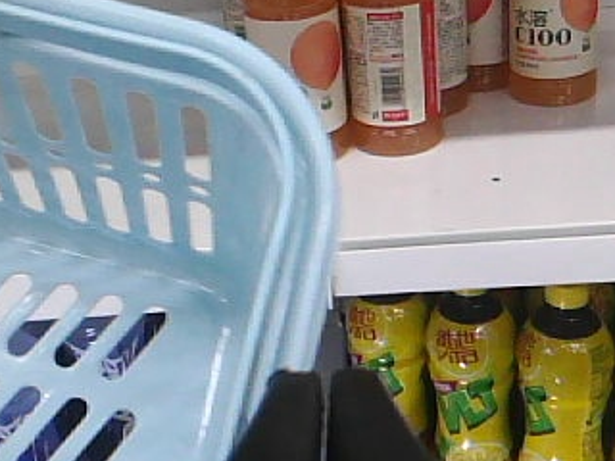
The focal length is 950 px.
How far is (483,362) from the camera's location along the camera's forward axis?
2.289ft

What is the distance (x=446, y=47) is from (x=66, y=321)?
41.8 centimetres

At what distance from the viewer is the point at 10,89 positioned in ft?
0.856

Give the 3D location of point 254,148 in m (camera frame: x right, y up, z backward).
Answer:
(-0.012, 0.018, -0.213)

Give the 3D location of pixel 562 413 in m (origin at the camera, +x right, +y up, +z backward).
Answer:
(0.182, -0.132, -0.684)

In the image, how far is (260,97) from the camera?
20.5cm

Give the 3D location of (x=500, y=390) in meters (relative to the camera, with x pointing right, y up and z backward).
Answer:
(0.145, -0.121, -0.716)

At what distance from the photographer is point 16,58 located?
0.243 meters

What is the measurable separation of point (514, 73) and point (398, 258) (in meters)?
0.232

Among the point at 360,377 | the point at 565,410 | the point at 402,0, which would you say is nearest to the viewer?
the point at 360,377

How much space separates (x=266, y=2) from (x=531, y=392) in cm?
33.6

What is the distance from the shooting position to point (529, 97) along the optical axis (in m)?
0.702

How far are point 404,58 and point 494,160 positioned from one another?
9.1 cm

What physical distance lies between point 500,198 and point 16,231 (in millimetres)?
324

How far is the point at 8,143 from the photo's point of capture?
0.297m

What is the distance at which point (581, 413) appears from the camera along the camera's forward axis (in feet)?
2.240

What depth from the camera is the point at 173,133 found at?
0.815 ft

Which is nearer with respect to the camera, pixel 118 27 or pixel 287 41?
pixel 118 27

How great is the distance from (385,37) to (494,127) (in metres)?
0.119

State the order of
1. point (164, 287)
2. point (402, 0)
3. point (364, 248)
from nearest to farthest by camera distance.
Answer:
point (164, 287) → point (364, 248) → point (402, 0)

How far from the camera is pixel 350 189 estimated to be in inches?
23.55

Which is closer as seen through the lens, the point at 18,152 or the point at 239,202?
the point at 239,202

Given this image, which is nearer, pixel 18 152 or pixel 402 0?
pixel 18 152
